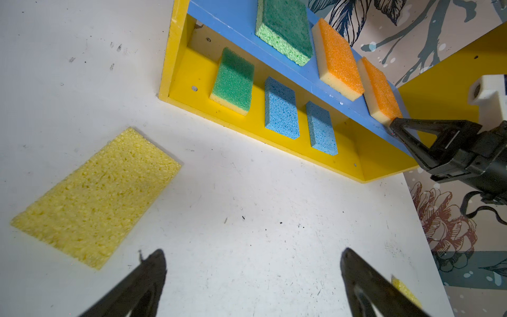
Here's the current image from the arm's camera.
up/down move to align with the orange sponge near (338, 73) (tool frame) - 7.2 cm up
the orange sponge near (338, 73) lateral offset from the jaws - 11.6 cm to the right
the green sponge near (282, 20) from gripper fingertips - 22.5 cm
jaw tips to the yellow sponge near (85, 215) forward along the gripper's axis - 6.6 cm
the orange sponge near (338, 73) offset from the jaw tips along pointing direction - 19.0 cm
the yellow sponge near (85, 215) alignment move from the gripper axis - 15.5 cm to the left and 3.4 cm down
